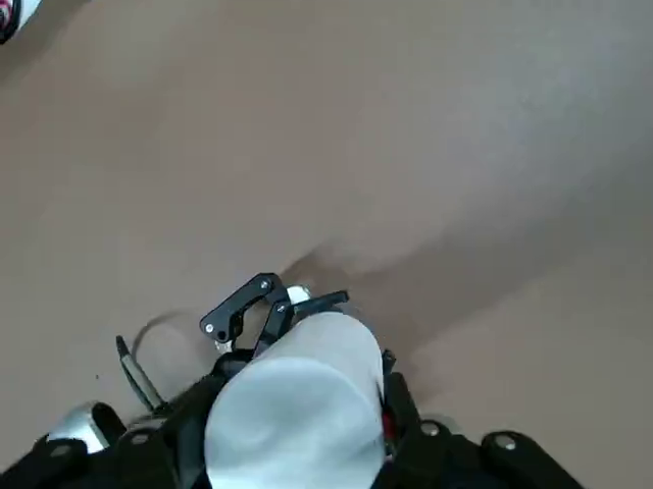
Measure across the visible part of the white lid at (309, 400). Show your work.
Actual size ~ 5.0 cm
Edges: (215, 400), (381, 400)
Apparent size = 381 - 215 = 166 px
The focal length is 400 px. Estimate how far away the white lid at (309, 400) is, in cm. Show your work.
Distance from the camera = focal length * actual size / apparent size = 400 * 5.0 / 166 = 12.0 cm
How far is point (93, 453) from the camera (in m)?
0.102
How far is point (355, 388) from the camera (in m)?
0.115
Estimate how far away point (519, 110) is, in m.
0.279
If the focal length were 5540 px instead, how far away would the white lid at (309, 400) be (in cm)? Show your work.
Distance from the camera = focal length * actual size / apparent size = 5540 * 5.0 / 166 = 166.9 cm
